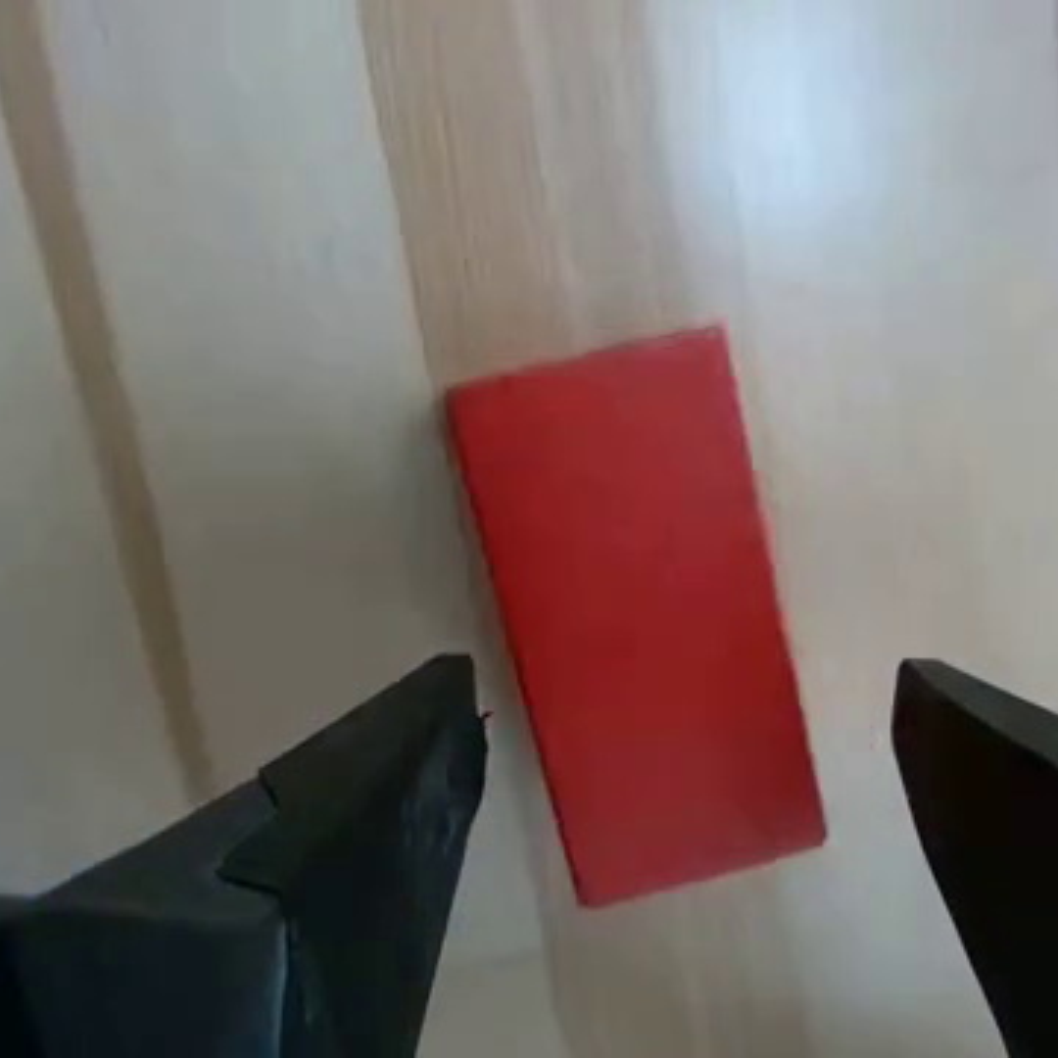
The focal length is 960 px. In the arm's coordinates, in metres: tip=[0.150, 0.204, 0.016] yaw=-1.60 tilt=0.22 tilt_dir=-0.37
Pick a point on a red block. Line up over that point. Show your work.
Red block: pixel (603, 456)
Spot straight below the gripper: (696, 695)
Error right in the image: about -0.011 m
Error up in the image: about 0.028 m
Image right, in the arm's axes = (cos(yaw), sin(yaw)) = (cos(-1.60), sin(-1.60)) = (-0.029, -1.000)
Image up, in the arm's axes = (-sin(yaw), cos(yaw)) = (1.000, -0.029)
Move = error right * image right + error up * image up = -0.011 * (-0.029, -1.000) + 0.028 * (1.000, -0.029) = (0.028, 0.010) m
Target = tip + move = (0.150, 0.204) + (0.028, 0.010) = (0.178, 0.214) m
Length of the move = sqrt(0.028^2 + 0.010^2) = 0.030 m
Lined up already (within 0.02 m)? 0.030 >= 0.02, so no
